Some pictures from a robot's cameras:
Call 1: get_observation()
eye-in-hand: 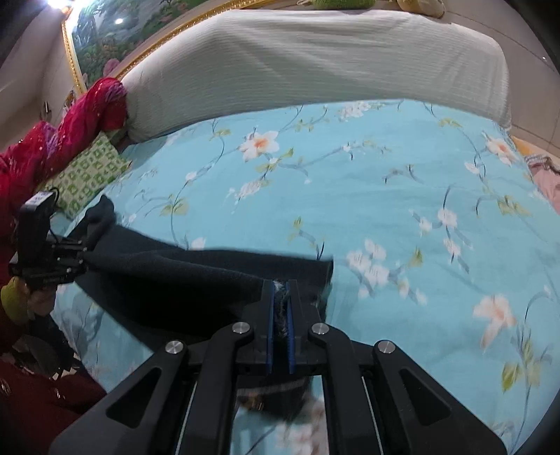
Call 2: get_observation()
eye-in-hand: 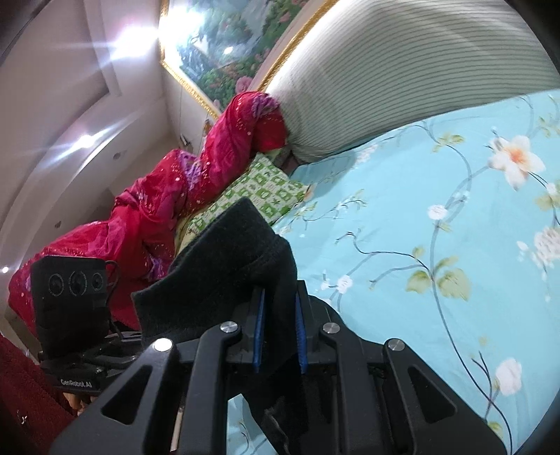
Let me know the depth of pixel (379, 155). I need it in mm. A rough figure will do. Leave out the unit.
449
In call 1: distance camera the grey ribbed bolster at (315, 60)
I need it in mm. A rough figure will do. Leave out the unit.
437
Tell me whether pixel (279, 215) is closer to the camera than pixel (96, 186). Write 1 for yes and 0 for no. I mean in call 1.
1
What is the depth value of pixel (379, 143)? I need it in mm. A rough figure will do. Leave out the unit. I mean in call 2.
467
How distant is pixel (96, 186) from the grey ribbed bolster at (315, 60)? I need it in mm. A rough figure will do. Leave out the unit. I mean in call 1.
849
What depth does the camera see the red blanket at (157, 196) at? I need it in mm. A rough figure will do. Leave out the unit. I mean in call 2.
628
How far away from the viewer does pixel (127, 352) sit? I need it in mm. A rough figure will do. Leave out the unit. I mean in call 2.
145
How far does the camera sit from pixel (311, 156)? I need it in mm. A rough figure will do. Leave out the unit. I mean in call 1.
377
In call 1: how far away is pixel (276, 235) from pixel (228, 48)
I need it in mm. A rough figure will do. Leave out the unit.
568
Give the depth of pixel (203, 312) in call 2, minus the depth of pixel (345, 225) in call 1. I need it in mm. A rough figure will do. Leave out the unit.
-118
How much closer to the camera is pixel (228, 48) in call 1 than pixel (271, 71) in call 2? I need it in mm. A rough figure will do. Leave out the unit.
364
